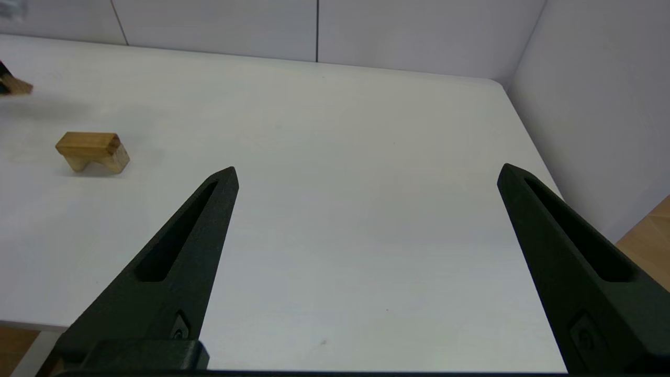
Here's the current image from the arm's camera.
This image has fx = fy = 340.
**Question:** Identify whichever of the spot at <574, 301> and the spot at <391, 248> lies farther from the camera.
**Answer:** the spot at <391, 248>

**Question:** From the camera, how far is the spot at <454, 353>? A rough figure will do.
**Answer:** about 11 inches

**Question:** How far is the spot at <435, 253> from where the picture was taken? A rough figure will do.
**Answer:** about 14 inches

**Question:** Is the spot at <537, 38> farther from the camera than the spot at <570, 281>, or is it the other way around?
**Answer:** the spot at <537, 38>

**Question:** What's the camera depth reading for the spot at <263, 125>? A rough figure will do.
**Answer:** about 19 inches

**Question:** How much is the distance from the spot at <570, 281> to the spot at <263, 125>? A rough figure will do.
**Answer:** about 17 inches

